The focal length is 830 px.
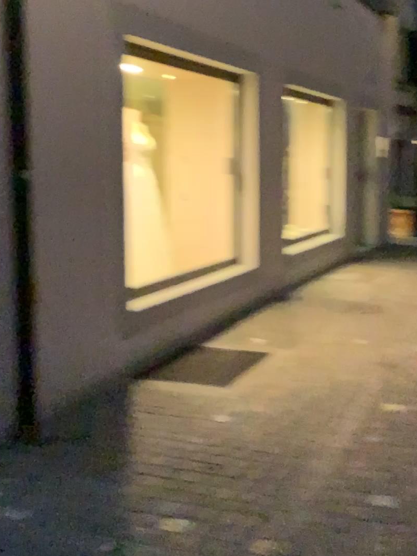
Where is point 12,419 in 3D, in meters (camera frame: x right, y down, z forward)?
(-0.94, 0.68, 4.09)

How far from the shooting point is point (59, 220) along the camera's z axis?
4.48m

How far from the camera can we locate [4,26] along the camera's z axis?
3985 mm

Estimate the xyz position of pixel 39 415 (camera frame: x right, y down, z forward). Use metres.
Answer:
(-0.86, 0.70, 4.31)

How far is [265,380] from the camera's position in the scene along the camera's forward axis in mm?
4961

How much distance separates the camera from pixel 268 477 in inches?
138

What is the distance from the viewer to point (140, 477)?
11.5 feet

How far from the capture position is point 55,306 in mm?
4473

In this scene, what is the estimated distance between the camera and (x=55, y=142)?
14.5 ft

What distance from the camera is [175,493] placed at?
335cm

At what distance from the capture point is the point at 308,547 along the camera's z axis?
114 inches
